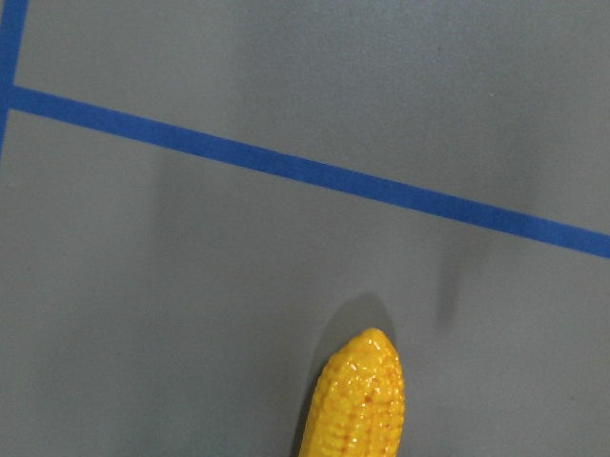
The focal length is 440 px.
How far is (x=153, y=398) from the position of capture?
20.3 cm

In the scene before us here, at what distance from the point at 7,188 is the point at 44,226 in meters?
0.022

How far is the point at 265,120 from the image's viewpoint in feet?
0.610

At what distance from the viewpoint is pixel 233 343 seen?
200 millimetres

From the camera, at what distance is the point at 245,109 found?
185 millimetres

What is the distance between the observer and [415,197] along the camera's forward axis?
7.52 inches

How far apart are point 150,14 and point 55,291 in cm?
12.6

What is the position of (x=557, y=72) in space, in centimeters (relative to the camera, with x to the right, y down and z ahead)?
(10.6, -6.5, 18.5)

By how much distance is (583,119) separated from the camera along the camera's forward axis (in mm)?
188

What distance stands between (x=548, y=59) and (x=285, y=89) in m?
0.111

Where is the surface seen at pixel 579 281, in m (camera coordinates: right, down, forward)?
(0.124, 0.025, 0.198)

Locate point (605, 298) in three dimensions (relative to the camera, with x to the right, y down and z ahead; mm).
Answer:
(137, 33, 199)

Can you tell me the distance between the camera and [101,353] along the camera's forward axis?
20.0 centimetres

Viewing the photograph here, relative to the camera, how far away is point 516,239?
0.638 feet

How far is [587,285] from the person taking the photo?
0.198 m

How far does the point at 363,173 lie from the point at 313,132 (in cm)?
2.8

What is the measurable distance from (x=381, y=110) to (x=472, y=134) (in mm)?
40
